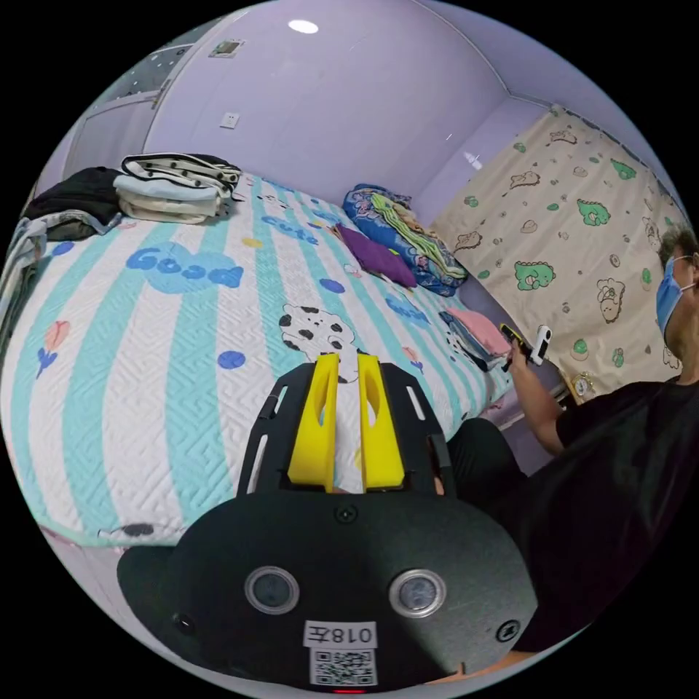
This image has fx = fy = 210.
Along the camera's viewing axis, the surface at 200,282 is 37.5 cm out.
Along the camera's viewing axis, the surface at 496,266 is 124.6 cm out.
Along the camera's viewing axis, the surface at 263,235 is 65.1 cm out.
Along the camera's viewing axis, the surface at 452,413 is 62.0 cm out.
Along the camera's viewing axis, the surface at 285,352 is 39.2 cm out.
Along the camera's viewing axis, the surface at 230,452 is 23.3 cm out.
